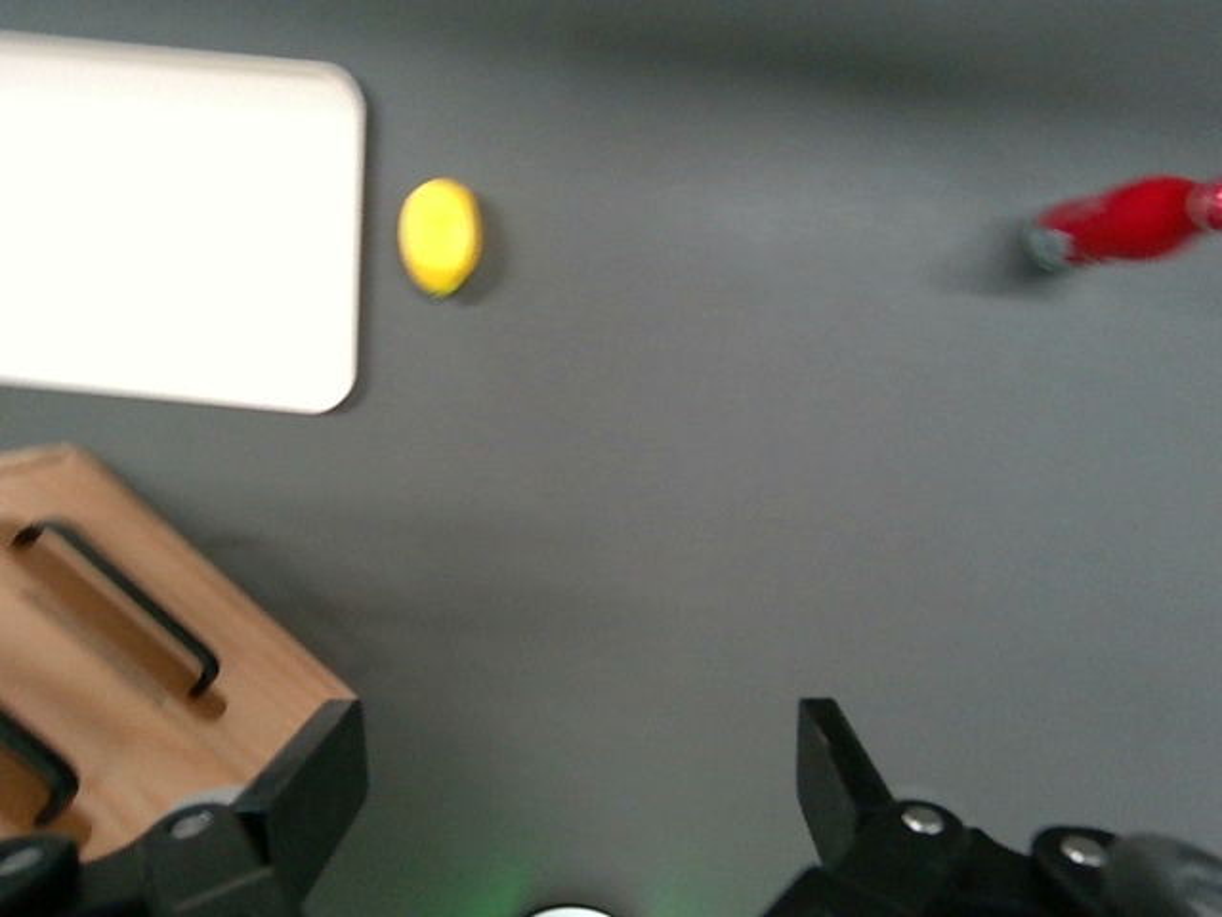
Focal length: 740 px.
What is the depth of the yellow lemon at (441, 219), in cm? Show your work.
True size: about 8.6 cm
Endpoints: (441, 178), (441, 295)
Apparent size = 295 - 178 = 117 px
Depth = focal length * true size / apparent size = 740 * 8.6 / 117 = 54.4 cm
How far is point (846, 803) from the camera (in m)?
0.104
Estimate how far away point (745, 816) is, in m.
0.682
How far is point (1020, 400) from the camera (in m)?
0.601
